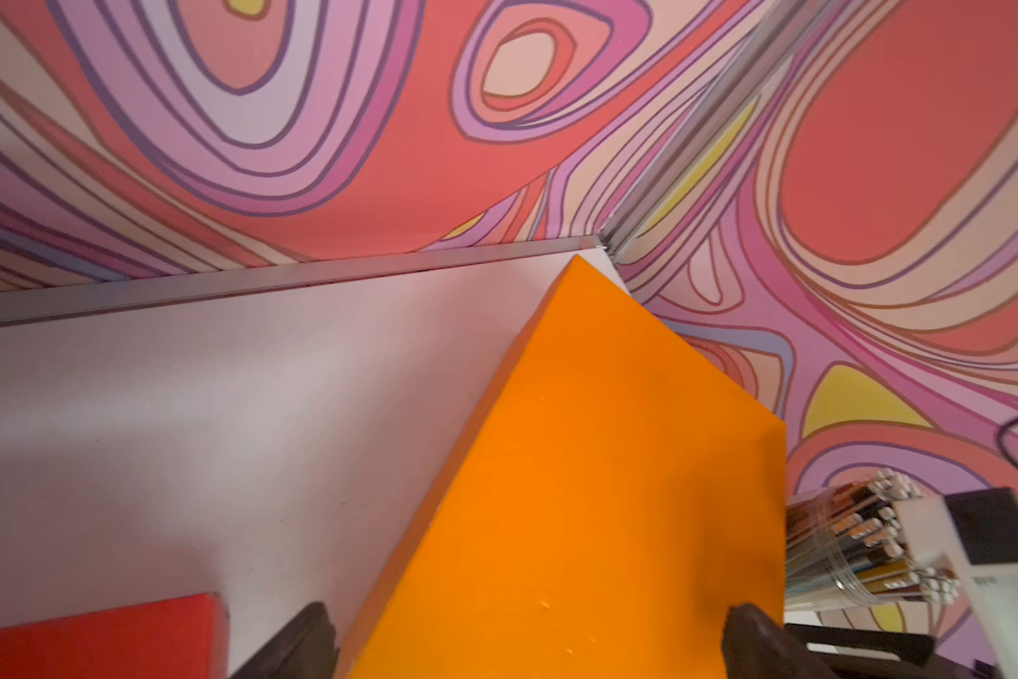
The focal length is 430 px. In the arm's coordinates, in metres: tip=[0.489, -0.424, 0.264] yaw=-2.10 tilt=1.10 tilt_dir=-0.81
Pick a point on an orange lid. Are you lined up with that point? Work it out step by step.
Orange lid: at (574, 504)
Going straight down, the gripper lands at: (385, 651)
Gap right in the picture: about 0.101 m
Gap up in the picture: about 0.074 m
Picture right, in the arm's axes = (cos(yaw), sin(yaw)) = (cos(-2.10), sin(-2.10)) = (-0.505, -0.863)
Picture up, in the arm's axes = (-sin(yaw), cos(yaw)) = (0.863, -0.505)
Move = gap right * picture right + gap up * picture up = 0.101 * (-0.505, -0.863) + 0.074 * (0.863, -0.505) = (0.013, -0.125) m
New position = tip + move = (0.489, -0.424) + (0.013, -0.125) = (0.502, -0.549) m
Distance to move = sqrt(0.013^2 + (-0.125)^2) = 0.126 m
Lined up (within 0.02 m)? 0.126 >= 0.02, so no
